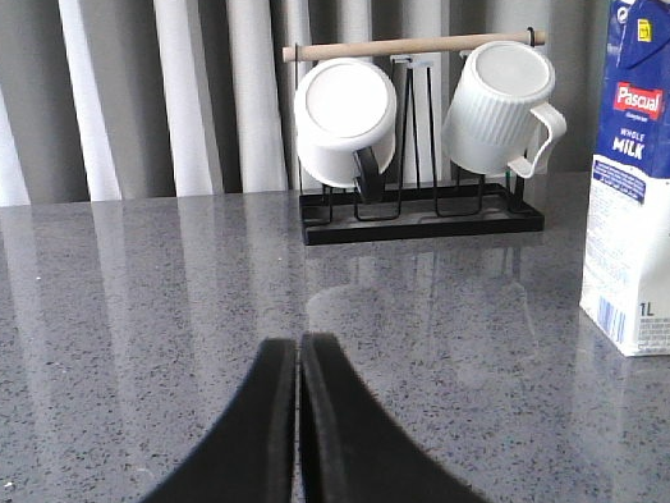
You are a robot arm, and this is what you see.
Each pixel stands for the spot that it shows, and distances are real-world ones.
[INFO] est. distance the point at 239,100 to the point at 17,205: 11.9 inches
[INFO] distance from camera to the point at 226,97: 30.0 inches
[INFO] Euclidean the point at 513,398–the point at 226,97: 21.4 inches
[INFO] the point at 339,420 depth: 3.3 inches
